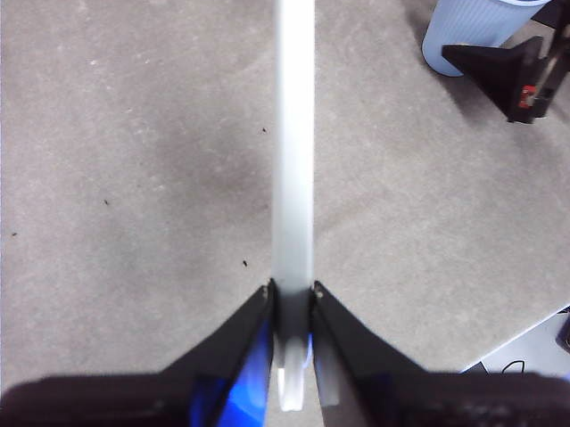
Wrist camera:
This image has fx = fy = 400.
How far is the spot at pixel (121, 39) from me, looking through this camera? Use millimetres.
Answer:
The depth is 383mm.
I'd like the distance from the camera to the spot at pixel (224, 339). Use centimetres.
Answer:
I'd estimate 9.3cm.
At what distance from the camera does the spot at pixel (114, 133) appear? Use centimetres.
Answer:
It's about 35.5cm away.
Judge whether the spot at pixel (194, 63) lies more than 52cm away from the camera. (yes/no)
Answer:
no
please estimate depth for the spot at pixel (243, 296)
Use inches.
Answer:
12.8in from the camera.
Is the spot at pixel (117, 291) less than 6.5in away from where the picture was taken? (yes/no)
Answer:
no
